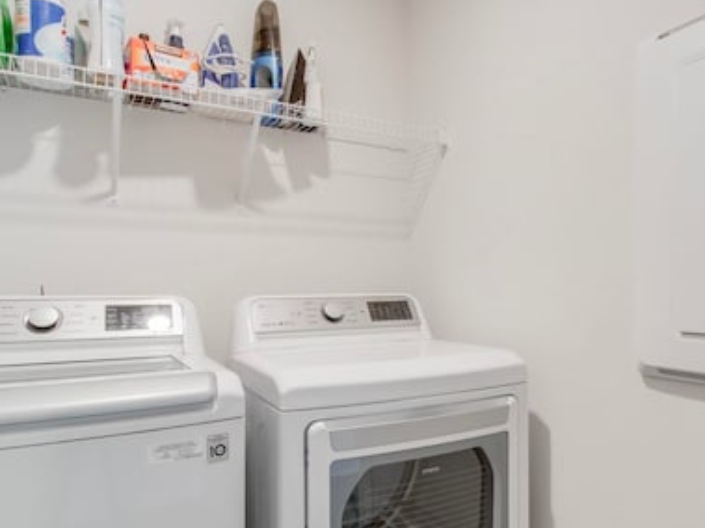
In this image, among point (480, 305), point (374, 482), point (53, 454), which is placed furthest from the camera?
point (480, 305)

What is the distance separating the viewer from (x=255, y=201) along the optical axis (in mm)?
2090

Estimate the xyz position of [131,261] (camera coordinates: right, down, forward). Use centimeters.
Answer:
(-68, 0, 190)

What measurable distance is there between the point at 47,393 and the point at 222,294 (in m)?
0.95

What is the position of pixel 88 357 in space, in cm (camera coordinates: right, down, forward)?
(-65, 24, 151)

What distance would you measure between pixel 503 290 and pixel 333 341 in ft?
1.85

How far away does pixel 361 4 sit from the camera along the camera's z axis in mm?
2326

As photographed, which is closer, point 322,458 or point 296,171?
point 322,458

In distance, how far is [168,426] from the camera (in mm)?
1110

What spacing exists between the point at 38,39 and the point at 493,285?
1413mm

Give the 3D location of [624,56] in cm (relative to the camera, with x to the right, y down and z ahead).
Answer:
(68, -52, 133)

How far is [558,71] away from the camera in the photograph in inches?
60.6

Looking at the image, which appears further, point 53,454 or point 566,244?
point 566,244

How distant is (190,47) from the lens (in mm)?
2016

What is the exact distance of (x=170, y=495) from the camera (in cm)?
109

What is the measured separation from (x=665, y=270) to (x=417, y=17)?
5.29 ft

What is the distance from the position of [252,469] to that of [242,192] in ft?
3.30

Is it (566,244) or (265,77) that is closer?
(566,244)

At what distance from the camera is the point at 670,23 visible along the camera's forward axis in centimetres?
121

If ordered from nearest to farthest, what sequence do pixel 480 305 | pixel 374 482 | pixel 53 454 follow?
pixel 53 454
pixel 374 482
pixel 480 305

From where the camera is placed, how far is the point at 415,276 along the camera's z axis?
228cm

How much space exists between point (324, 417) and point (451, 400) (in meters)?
0.32

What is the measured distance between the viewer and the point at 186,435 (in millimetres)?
1121
